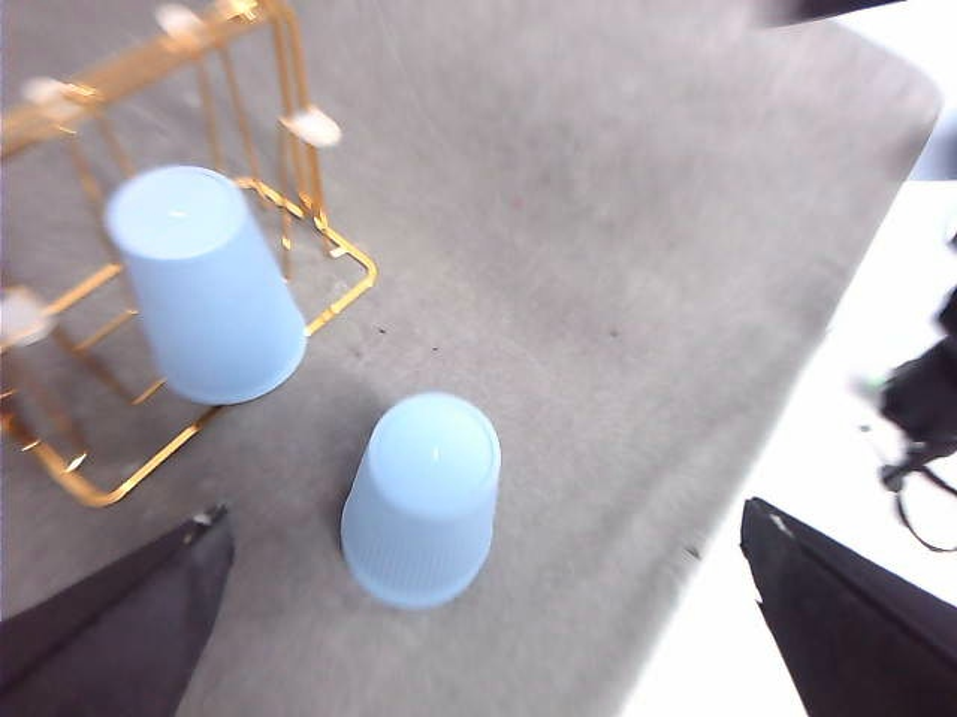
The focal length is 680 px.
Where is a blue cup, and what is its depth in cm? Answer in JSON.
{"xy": [225, 327], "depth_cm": 33.5}
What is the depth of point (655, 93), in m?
0.64
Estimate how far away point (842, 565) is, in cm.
9.4
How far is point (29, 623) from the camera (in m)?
0.08
